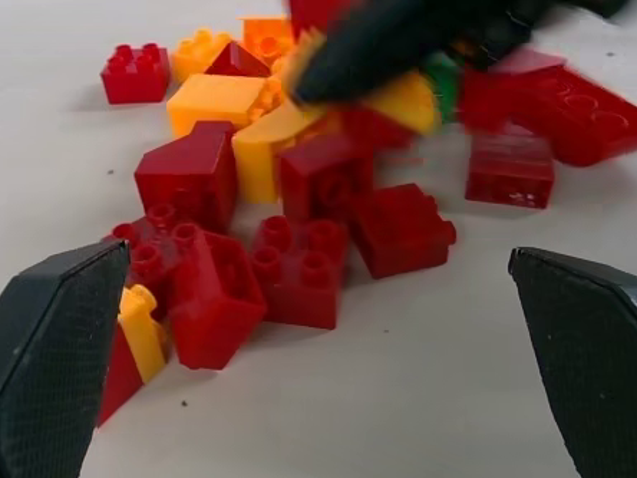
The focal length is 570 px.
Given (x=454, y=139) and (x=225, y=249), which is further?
(x=454, y=139)

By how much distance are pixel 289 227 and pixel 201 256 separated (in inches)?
1.32

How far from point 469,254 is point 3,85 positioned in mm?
291

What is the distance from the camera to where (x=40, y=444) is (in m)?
0.065

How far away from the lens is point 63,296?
0.232 ft

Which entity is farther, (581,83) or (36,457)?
(581,83)

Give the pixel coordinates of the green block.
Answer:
(444,88)

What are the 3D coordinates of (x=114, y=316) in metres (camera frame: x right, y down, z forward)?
(-0.034, 0.013, 0.093)

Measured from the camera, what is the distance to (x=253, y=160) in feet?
0.720

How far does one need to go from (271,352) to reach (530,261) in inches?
3.73

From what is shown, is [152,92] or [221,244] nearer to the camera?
[221,244]

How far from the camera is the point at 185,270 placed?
166 mm

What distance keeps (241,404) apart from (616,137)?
17.6 cm

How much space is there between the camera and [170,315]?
0.546ft

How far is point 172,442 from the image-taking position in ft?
0.496

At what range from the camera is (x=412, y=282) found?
0.196m

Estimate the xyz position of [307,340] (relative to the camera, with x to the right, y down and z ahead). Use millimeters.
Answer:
(-4, 32, 177)

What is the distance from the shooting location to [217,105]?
0.776ft
